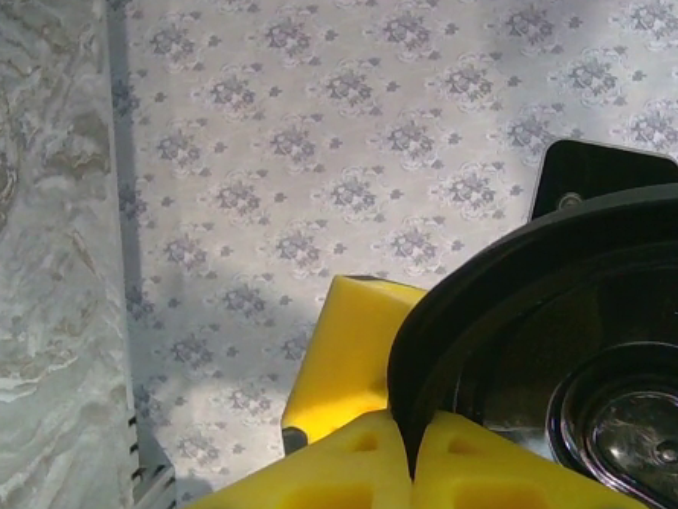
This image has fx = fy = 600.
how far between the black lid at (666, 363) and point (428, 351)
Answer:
0.037 metres
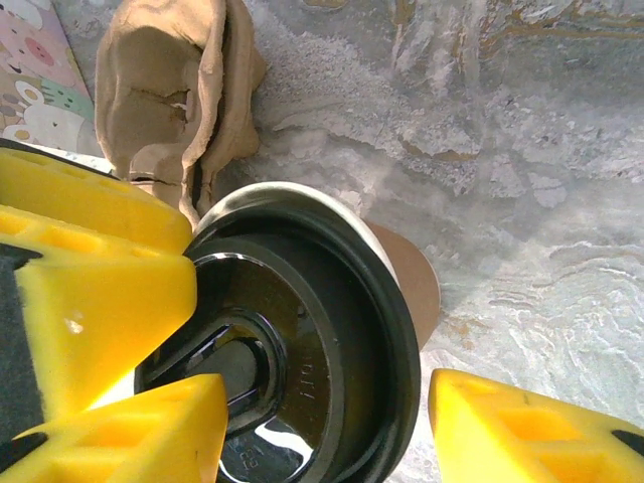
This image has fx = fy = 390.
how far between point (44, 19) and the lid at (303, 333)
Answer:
0.415 metres
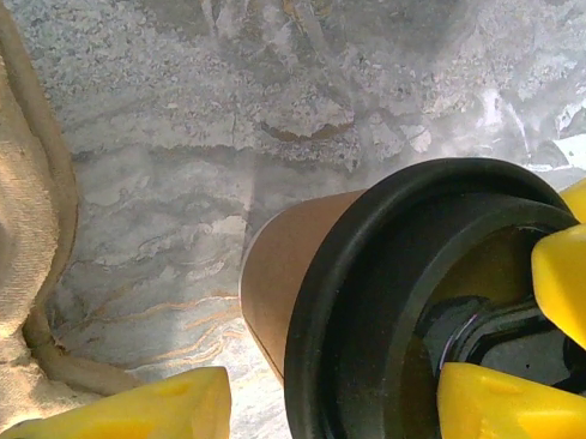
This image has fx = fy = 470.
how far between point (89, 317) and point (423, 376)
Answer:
0.118 metres
